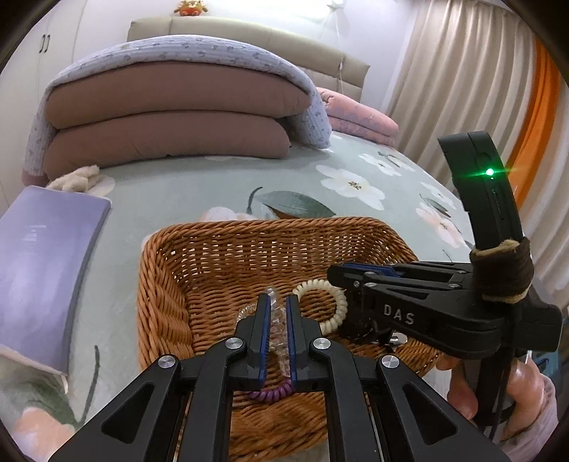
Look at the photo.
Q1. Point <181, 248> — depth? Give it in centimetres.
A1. 18.1 centimetres

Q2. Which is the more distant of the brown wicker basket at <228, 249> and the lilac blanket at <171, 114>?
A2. The lilac blanket

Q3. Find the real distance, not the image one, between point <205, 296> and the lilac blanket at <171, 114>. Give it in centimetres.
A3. 37.4 centimetres

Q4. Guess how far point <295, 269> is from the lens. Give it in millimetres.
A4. 241 millimetres

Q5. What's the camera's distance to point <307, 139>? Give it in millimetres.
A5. 607 millimetres

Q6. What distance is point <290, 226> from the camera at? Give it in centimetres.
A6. 21.9 centimetres

